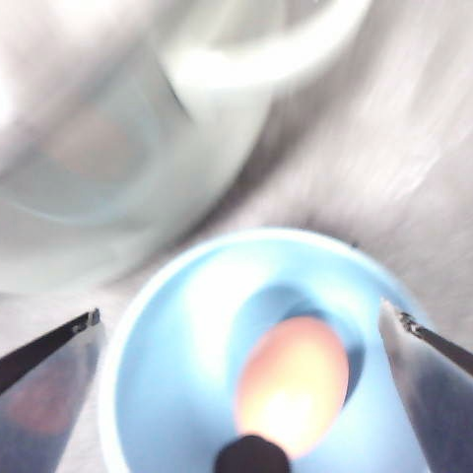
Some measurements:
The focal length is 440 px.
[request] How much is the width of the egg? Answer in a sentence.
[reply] I'd say 3.9 centimeters.
